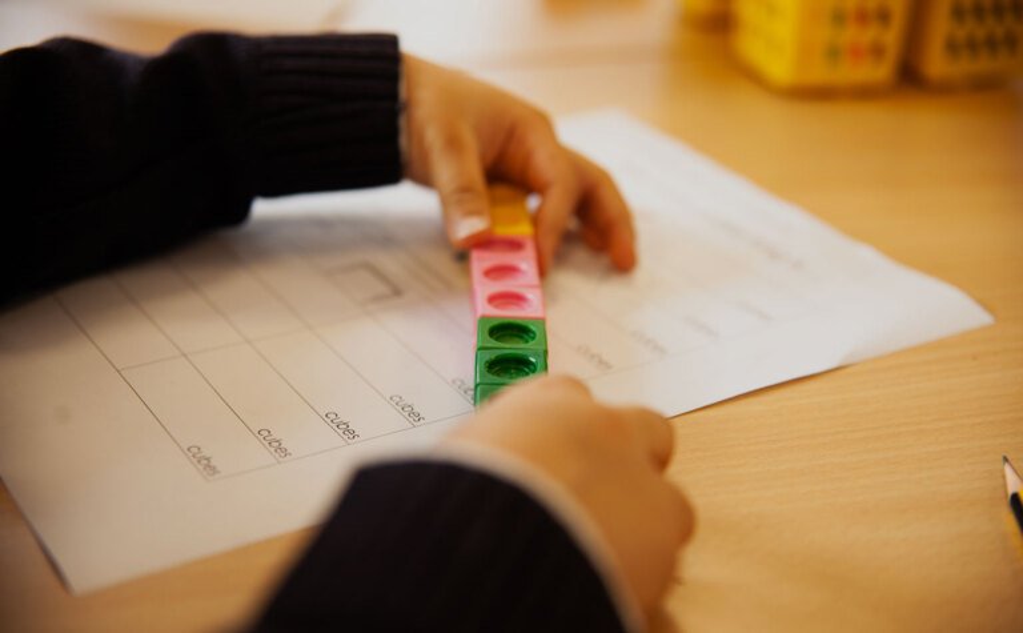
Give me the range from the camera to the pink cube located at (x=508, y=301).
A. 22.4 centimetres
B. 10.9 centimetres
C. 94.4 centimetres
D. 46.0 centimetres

D.

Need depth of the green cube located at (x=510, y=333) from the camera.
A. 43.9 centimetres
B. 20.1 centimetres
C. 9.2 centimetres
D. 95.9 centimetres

A.

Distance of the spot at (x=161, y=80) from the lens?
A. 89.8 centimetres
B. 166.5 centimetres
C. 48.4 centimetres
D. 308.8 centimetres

C.

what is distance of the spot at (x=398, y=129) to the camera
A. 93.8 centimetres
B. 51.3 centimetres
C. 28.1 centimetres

B.

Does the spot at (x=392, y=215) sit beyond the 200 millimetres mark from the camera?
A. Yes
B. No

A.

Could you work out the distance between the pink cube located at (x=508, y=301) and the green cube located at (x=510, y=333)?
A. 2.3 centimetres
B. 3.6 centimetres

A.

